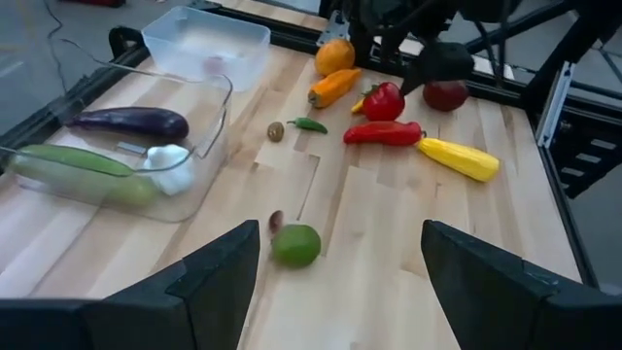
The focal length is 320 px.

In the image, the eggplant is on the left.
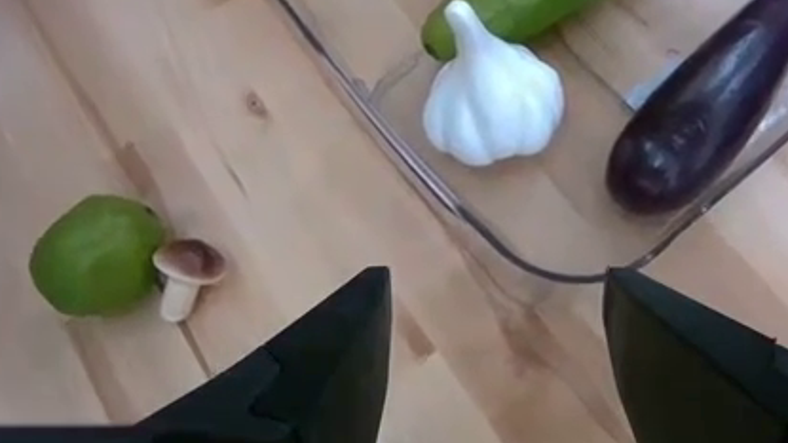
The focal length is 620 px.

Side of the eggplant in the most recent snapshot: right.
